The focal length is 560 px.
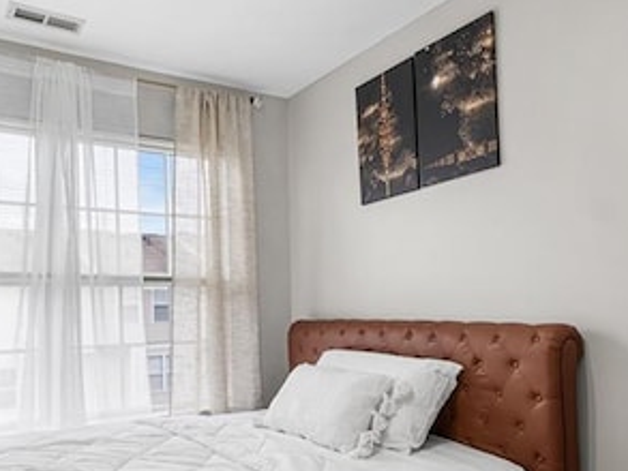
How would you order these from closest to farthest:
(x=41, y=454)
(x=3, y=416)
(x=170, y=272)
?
1. (x=41, y=454)
2. (x=3, y=416)
3. (x=170, y=272)

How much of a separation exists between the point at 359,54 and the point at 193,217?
1.31m

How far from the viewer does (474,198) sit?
2.50m

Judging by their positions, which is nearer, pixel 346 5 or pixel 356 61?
pixel 346 5

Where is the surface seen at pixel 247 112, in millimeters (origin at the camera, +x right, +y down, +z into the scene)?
(-428, -747, 3638)

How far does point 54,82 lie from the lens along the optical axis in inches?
119

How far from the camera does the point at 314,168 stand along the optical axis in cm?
356

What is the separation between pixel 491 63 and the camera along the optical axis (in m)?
2.47

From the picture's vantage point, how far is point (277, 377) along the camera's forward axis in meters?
3.58

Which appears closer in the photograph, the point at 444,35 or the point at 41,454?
the point at 41,454

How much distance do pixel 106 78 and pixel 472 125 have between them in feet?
6.52

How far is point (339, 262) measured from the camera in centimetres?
330

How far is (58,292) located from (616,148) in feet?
8.52

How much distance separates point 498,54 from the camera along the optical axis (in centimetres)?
246

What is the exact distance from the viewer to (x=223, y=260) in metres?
3.42

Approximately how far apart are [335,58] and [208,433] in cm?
217

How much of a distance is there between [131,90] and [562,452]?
2.79m

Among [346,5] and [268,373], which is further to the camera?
[268,373]

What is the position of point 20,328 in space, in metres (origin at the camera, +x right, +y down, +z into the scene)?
(-1.50, 0.49, 2.78)

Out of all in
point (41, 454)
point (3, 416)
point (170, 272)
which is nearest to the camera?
point (41, 454)

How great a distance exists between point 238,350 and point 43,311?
1.12 meters

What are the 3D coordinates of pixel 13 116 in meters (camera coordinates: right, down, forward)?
(-1.53, -0.58, 2.90)

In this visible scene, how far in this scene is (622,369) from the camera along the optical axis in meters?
1.90
